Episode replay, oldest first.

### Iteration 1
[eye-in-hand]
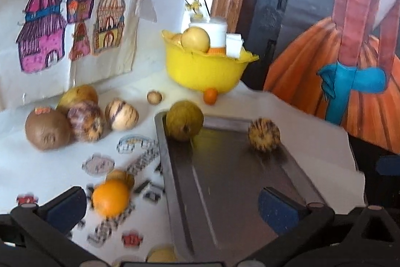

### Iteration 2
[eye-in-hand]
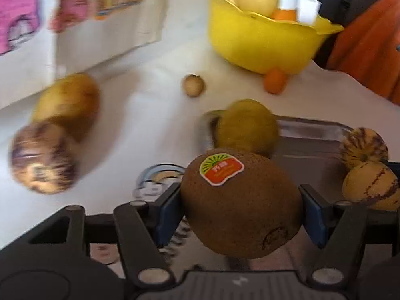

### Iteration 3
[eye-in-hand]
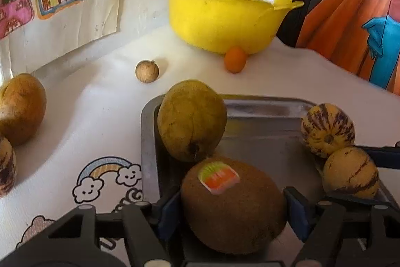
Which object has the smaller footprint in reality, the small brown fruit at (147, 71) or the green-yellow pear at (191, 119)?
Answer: the small brown fruit
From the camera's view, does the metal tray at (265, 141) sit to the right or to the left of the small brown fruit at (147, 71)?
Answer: right
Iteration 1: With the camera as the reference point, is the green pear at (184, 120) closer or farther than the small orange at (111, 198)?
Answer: farther
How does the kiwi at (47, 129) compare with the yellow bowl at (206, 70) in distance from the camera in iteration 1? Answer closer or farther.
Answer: closer
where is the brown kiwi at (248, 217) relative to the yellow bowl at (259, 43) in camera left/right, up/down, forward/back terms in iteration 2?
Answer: 0.022 m to the left, 0.138 m down and 0.264 m back
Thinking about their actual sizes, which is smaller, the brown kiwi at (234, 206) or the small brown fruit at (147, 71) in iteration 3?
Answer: the small brown fruit
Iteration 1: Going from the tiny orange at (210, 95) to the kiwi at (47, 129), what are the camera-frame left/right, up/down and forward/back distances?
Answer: 0.217 m to the left, 0.061 m down and 0.242 m back
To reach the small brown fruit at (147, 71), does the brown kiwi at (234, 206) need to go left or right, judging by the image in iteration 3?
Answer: left
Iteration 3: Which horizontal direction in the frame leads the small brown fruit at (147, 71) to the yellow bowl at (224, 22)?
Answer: right
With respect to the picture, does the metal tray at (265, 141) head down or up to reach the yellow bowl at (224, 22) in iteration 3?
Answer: up
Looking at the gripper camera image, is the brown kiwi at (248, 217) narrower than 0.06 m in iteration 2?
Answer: yes
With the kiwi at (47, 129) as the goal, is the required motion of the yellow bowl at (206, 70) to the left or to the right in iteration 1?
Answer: left
